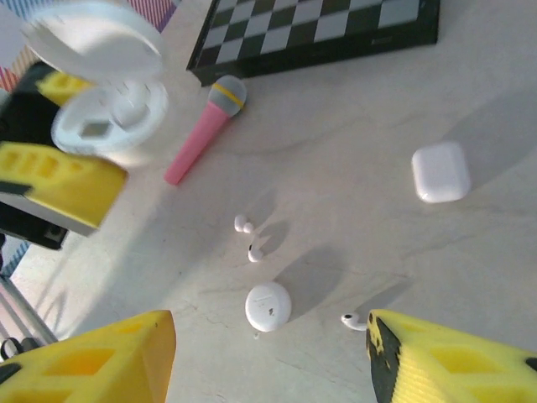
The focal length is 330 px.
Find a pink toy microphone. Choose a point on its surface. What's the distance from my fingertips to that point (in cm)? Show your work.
Where the fingertips would meet: pixel (269, 327), depth: about 9.3 cm
Pink toy microphone: pixel (228, 91), depth: about 45.3 cm
Ahead = object depth - fingertip depth = 45.3 - 9.3 = 36.0 cm
Right of the fingertips: about -5.1 cm
Down from the fingertips: about -18.7 cm
Straight-line distance = sqrt(ahead^2 + right^2 + down^2) = sqrt(36.0^2 + (-5.1)^2 + (-18.7)^2) = 40.9 cm
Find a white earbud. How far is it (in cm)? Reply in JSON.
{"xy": [351, 319], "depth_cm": 30.5}
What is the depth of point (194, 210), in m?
0.456
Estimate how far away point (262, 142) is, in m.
0.446
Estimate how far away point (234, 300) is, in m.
0.371
